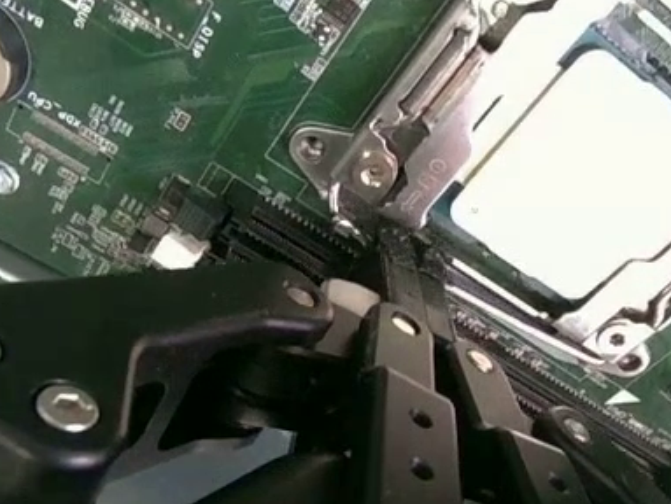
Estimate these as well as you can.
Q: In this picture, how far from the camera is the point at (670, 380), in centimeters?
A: 17.0 cm.
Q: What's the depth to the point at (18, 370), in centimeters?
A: 7.1 cm.
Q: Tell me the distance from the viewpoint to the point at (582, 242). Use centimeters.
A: 14.4 cm.
